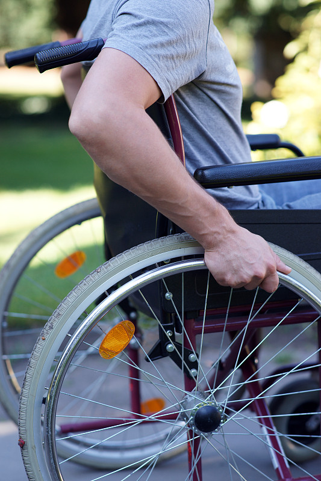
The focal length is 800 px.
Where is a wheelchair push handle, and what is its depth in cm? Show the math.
Position in the image: (32, 52)
Endpoints: (5, 61), (79, 38)
Span in the image = sqrt((79 - 5)**2 + (61 - 38)**2) = 77 px
Real span ~ 15.0 cm
Distance from the camera = focal length * real span / span in the image = 800 * 15.0 / 77 = 155.8 cm
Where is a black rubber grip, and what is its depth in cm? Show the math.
Position in the image: (68, 54)
Endpoints: (35, 63), (103, 44)
Span in the image = sqrt((103 - 35)**2 + (63 - 44)**2) = 71 px
Real span ~ 11.5 cm
Distance from the camera = focal length * real span / span in the image = 800 * 11.5 / 71 = 129.6 cm
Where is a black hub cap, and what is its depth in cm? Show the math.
Position in the image: (207, 418)
Endpoints: (197, 428), (217, 409)
Span in the image = sqrt((217 - 197)**2 + (428 - 409)**2) = 28 px
Real span ~ 4.8 cm
Distance from the camera = focal length * real span / span in the image = 800 * 4.8 / 28 = 137.1 cm
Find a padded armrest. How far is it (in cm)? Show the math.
Position in the image: (271, 143)
Endpoints: (246, 137), (303, 154)
Span in the image = sqrt((303 - 246)**2 + (154 - 137)**2) = 59 px
Real span ~ 13.2 cm
Distance from the camera = focal length * real span / span in the image = 800 * 13.2 / 59 = 179.0 cm
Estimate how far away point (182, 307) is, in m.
1.35
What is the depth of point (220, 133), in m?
1.44
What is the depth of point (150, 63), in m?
1.22
